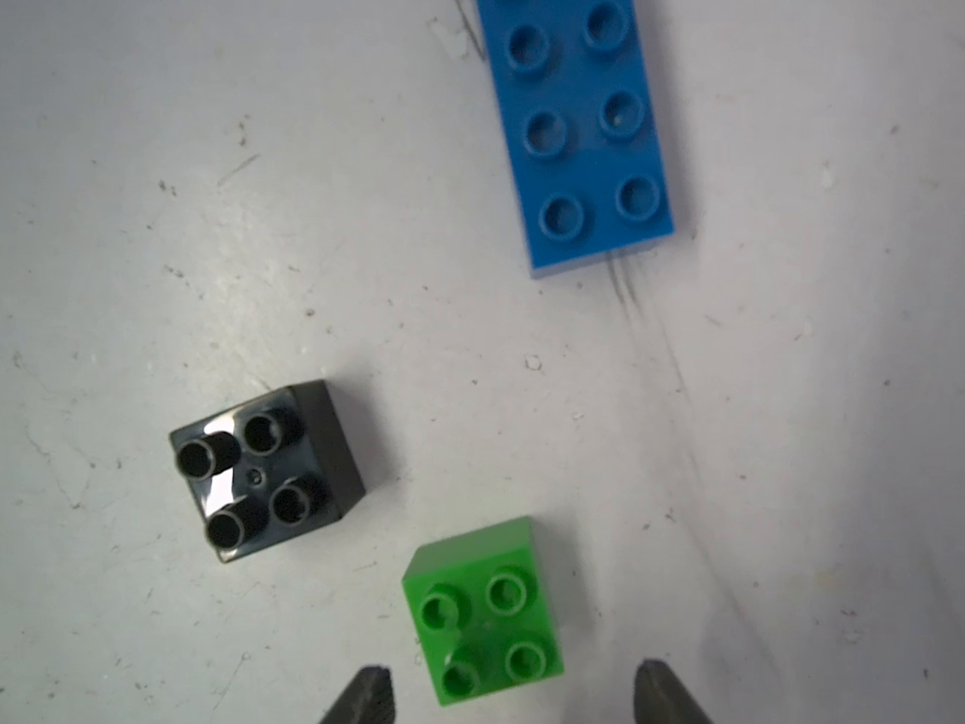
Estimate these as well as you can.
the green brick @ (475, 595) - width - 3 centimetres
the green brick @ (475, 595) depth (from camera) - 12 centimetres
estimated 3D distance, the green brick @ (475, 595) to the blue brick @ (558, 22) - 12 centimetres
